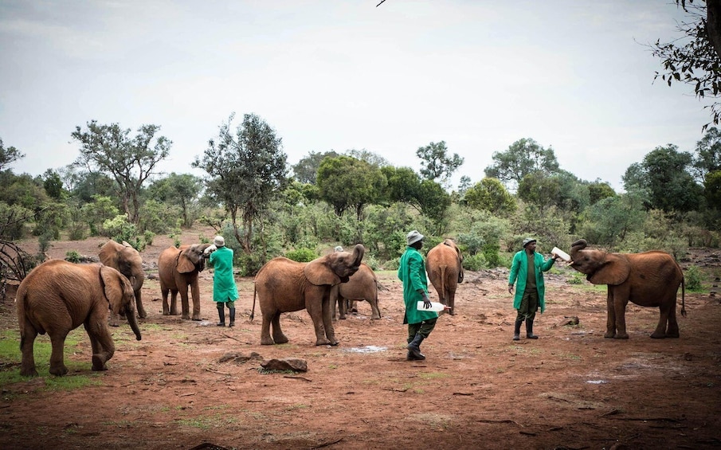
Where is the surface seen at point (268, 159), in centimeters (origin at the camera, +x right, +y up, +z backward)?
(-404, 288, -2559)

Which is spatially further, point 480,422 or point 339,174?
point 339,174

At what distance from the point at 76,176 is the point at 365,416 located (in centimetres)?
6802

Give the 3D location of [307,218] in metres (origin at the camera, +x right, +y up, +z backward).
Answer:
(-3.35, 0.40, -36.44)

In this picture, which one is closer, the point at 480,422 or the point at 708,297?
the point at 480,422

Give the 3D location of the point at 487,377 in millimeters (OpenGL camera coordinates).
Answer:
(1884, -2263, -8625)

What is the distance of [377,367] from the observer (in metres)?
9.37

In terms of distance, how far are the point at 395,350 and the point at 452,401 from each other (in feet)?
12.3

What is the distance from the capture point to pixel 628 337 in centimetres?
1141

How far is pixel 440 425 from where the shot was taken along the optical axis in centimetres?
627

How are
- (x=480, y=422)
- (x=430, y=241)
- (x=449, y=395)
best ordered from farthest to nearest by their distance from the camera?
(x=430, y=241), (x=449, y=395), (x=480, y=422)

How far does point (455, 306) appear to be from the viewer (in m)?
17.8

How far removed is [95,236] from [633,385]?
121 ft

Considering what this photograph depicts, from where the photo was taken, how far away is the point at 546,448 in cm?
556

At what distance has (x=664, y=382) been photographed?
7.89 metres

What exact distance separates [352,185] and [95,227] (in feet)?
57.1

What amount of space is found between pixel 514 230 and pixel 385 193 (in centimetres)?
1057

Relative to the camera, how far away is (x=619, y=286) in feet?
37.3

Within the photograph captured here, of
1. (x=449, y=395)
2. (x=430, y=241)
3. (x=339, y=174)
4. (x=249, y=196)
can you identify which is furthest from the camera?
(x=339, y=174)

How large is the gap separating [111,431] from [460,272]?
11.7 metres

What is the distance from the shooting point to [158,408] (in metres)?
7.02

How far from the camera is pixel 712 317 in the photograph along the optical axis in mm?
14109

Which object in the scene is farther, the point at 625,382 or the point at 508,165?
the point at 508,165
